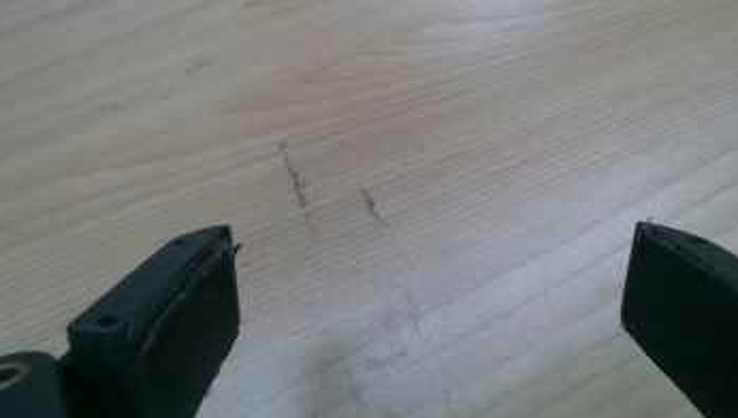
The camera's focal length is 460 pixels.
**Question:** what is distance between the spot at pixel (180, 239) and the spot at pixel (559, 314)
Measure in inches.
**Answer:** 4.1 in

**Question:** what is distance between the spot at pixel (555, 340) and the spot at pixel (408, 233)
Measure in inches.
**Answer:** 2.1 in

**Question:** what is distance between the spot at pixel (568, 107) and the spot at pixel (257, 256)
Measure in inches.
**Answer:** 4.7 in

**Question:** Camera-to-spot at pixel (257, 256) range (inches)?
**Answer:** 6.0 in

**Question:** How far does the camera sit from the spot at pixel (154, 393) (inches)?
**Answer:** 2.6 in

**Question:** Find the distance between the spot at pixel (408, 233) and the camera. Measure in inches.
**Answer:** 5.9 in

**Question:** Estimate depth: the spot at pixel (180, 239). Measure in inches.
**Answer:** 3.4 in

**Question:** The spot at pixel (555, 340) is less than 10 in from camera, true?
**Answer:** yep

